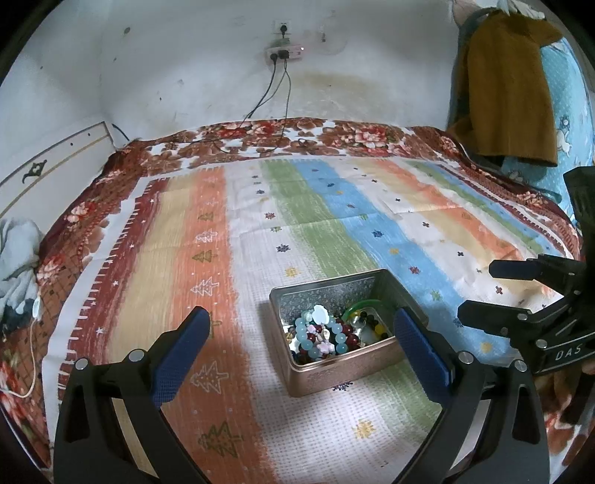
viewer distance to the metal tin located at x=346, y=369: 0.179 m
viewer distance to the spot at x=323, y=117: 1.096 m
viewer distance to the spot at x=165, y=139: 0.880 m
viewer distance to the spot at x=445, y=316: 0.269 m
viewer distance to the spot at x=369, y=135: 1.009 m
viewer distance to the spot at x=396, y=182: 0.662 m
